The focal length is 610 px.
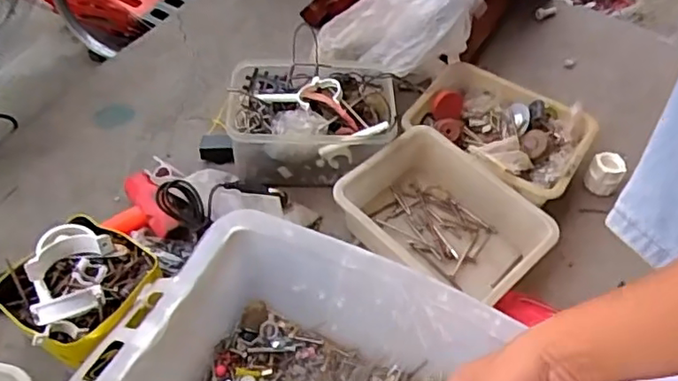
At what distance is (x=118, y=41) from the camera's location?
1.14 m

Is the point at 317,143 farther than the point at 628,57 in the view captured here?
No

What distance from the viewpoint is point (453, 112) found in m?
0.80

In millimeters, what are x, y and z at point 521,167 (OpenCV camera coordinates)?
(213, -26, 708)

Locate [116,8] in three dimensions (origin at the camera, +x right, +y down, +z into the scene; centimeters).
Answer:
(-42.5, -34.8, 116.0)

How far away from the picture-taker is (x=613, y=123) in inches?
34.40

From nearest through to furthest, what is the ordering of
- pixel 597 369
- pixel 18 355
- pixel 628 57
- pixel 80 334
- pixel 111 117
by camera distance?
pixel 597 369 → pixel 80 334 → pixel 18 355 → pixel 111 117 → pixel 628 57

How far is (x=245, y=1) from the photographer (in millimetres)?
1000

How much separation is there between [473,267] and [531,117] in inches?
8.02

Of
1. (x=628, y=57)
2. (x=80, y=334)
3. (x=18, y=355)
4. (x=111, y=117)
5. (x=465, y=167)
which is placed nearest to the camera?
(x=80, y=334)

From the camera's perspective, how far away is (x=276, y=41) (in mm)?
949

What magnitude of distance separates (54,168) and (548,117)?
644 mm

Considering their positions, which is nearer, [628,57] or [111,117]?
[111,117]

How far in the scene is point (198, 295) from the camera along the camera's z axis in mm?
610

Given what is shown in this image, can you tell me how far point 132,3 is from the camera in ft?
3.87

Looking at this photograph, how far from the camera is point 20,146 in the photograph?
83.5 cm

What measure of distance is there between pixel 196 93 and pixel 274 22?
19.5 centimetres

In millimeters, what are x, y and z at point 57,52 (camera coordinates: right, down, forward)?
(-559, -273, 1205)

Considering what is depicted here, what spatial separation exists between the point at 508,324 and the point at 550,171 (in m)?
0.26

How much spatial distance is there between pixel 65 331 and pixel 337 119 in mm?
369

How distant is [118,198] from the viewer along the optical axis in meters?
0.74

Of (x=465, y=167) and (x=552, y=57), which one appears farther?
(x=552, y=57)

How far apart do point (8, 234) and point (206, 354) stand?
29.3 centimetres
